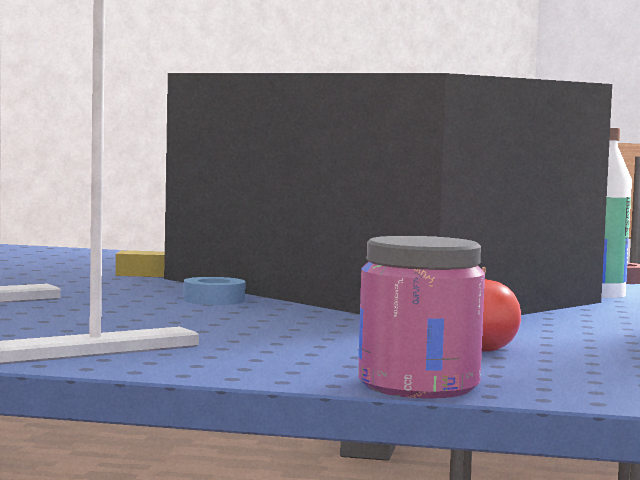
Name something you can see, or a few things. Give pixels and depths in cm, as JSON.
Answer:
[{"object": "block", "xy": [139, 263], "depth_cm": 139.1}]

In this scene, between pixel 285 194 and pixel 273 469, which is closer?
pixel 285 194

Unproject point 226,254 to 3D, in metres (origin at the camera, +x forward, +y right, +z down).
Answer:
(1.304, -0.095, 0.015)

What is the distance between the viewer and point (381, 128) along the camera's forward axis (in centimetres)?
114.6

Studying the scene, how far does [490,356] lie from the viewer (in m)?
0.989

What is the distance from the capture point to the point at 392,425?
82.9 centimetres

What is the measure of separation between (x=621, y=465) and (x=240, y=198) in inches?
80.70

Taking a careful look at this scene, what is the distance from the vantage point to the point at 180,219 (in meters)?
1.354

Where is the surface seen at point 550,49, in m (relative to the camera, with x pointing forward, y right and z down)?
(5.771, 1.039, -0.858)

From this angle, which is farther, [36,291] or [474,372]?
[36,291]

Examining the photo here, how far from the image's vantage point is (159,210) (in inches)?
189.65

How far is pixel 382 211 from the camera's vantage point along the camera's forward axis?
45.27 inches

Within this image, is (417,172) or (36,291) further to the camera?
(36,291)

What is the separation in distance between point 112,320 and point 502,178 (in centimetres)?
37.0

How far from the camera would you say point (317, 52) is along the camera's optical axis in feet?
16.915

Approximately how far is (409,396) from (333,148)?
40.2cm

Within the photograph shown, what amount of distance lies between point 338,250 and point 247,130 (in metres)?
0.169

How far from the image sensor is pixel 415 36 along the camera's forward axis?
543.4cm
